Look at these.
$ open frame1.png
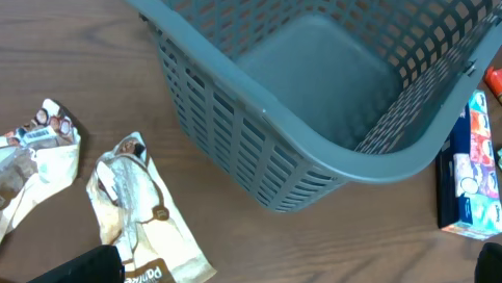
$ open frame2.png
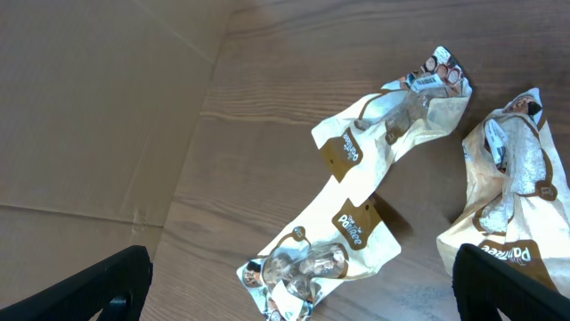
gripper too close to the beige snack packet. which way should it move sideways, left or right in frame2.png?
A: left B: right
A
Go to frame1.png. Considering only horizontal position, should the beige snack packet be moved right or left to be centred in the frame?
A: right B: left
A
